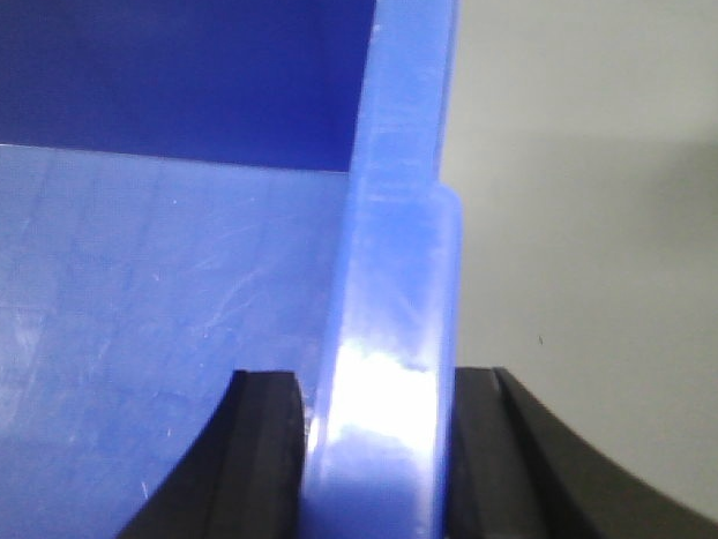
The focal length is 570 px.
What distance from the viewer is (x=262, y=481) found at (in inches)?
3.14

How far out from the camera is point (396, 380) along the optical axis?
9.8cm

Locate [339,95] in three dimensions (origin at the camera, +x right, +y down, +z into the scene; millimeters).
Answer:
(-8, -76, 245)

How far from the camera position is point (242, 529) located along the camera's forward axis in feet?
0.24

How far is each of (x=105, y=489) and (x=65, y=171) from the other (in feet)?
0.56

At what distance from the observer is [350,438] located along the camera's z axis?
0.304 feet

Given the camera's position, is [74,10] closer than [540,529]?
No

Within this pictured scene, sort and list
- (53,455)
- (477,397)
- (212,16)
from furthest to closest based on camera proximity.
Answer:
(53,455) → (212,16) → (477,397)

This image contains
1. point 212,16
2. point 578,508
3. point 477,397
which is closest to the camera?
point 578,508

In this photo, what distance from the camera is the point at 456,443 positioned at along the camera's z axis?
9.2 cm

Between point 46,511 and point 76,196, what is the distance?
0.16 m

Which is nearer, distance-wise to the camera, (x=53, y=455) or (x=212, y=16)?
(x=212, y=16)

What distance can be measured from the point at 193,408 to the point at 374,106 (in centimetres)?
19.3

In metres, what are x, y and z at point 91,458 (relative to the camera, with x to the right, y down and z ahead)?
(-0.122, 0.086, 0.265)

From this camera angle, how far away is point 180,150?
301 millimetres

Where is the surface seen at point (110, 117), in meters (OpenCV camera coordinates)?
(-0.123, -0.075, 0.281)

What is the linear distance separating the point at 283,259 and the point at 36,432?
5.51 inches

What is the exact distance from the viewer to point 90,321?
286 millimetres

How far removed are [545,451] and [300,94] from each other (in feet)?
0.65

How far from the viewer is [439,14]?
0.442ft

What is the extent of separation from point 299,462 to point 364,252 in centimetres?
4.0

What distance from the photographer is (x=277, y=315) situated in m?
0.28
